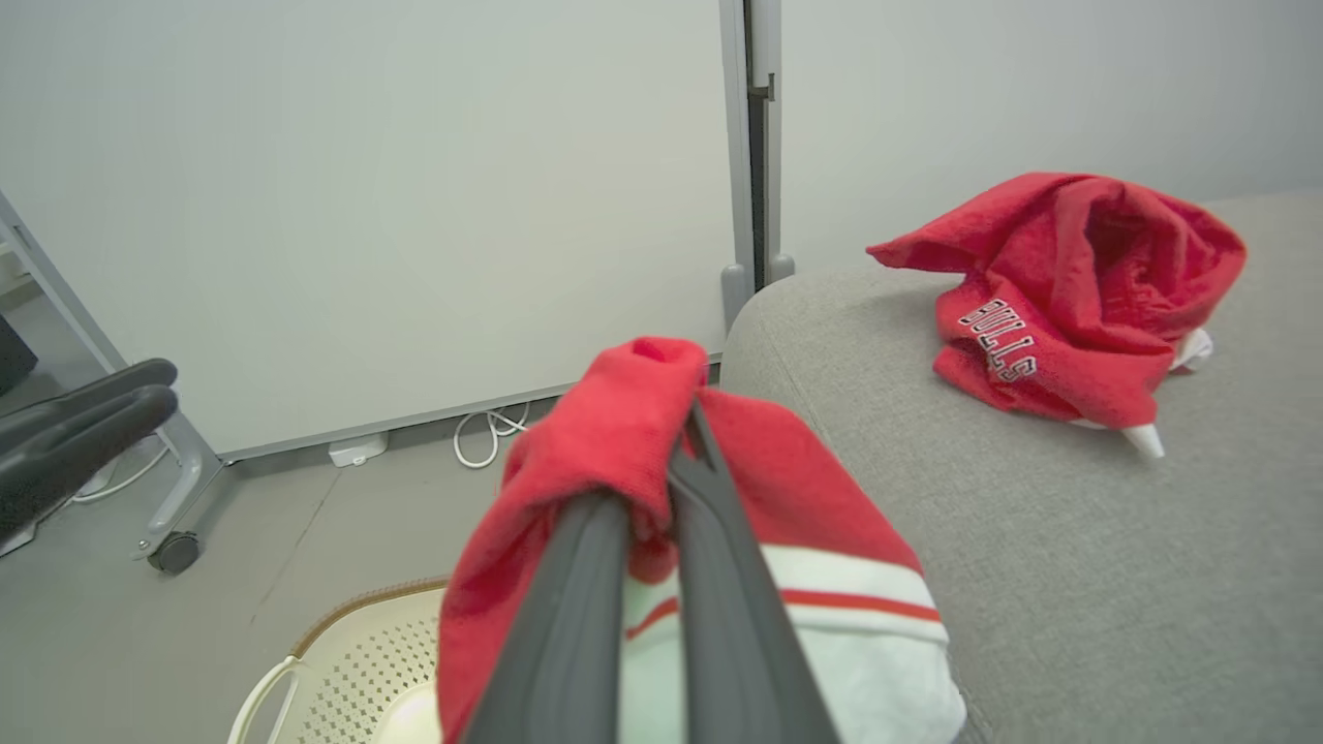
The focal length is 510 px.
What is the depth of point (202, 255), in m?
0.68
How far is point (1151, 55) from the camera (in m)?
0.68
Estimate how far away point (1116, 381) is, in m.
0.23
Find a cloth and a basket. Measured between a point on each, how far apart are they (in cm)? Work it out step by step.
Cloth: at (1100, 265), depth ≈ 27.1 cm
Basket: at (360, 699), depth ≈ 50.0 cm
Offset across the image ≈ 67.5 cm
Depth offset = 50.0 - 27.1 = 22.9 cm
Distance = sqrt(offset across the image^2 + depth offset^2) = sqrt(67.5^2 + 22.9^2) = 71.3 cm
